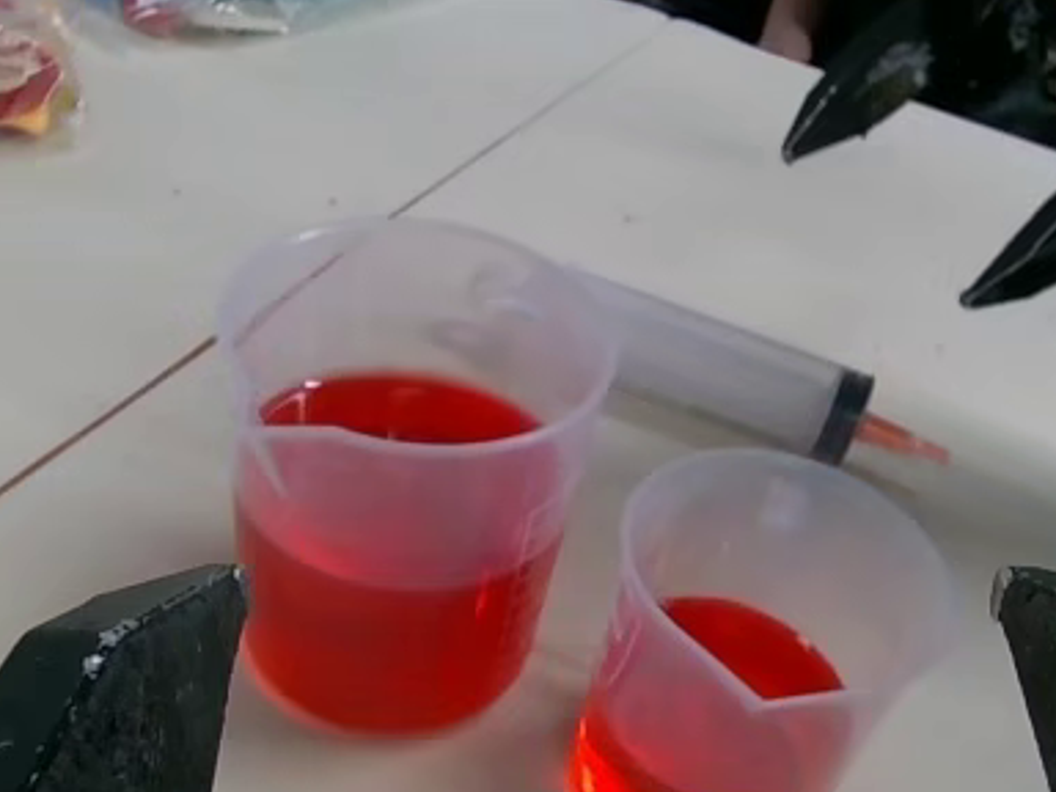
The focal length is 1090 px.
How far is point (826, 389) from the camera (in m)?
0.396
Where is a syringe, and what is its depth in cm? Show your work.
Location: (741, 369)
Edge pixels: (736, 429), (769, 339)
Size in the image = √((769 - 736)² + (429 - 339)²) = 96 px
Actual size ≈ 3.6 cm
Depth = focal length × actual size / size in the image = 1090 × 3.6 / 96 = 40.9 cm
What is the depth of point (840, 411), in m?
0.394
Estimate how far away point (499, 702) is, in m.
0.304
